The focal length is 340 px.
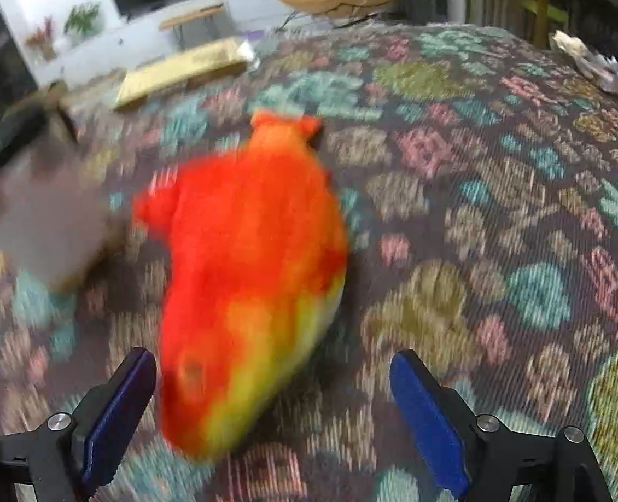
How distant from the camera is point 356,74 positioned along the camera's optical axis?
1.052ft

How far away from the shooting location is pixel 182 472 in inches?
4.57

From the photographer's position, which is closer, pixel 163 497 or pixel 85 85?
pixel 163 497

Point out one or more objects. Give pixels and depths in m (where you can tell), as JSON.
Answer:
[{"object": "plush fish", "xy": [250, 276], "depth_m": 0.120}, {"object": "flat yellow box", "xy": [182, 69], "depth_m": 0.361}, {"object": "clear container", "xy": [40, 227]}]

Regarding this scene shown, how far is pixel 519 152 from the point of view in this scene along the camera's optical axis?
221mm

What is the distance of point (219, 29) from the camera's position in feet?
6.64

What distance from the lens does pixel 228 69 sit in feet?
1.17

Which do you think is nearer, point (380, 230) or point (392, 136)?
point (380, 230)

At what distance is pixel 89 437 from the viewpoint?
0.06 meters

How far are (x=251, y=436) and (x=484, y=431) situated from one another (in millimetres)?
97

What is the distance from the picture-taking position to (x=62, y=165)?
0.15m

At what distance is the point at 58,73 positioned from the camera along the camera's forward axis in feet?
6.36

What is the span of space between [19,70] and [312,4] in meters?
2.52

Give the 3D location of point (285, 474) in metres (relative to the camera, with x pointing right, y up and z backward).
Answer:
(-0.007, -0.090, -0.115)

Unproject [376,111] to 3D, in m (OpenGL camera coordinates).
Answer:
(0.060, 0.118, -0.268)

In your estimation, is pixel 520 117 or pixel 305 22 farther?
pixel 305 22

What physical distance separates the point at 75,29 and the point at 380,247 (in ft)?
10.03

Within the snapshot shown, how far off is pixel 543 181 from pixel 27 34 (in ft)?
11.00
